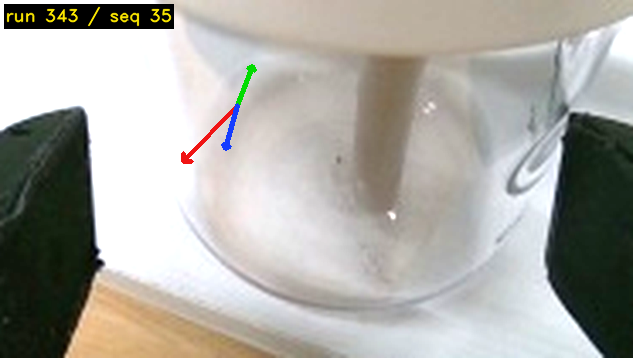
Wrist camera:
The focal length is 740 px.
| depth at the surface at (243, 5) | 6.6 cm. |
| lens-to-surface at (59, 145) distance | 8.8 cm. |
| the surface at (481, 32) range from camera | 6.5 cm. |
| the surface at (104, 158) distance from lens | 16.4 cm. |
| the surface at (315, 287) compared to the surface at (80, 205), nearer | The surface at (80, 205). |
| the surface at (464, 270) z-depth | 14.5 cm. |
